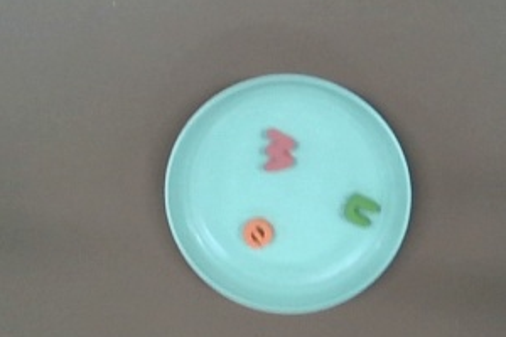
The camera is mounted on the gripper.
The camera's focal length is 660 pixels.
Input: For a two-finger grasp, how wide is the blue plate? Answer in inches.
Output: 7.8 inches
Input: Please tell me the depth of the blue plate as seen from the camera. Answer in inches.
Output: 21.3 inches
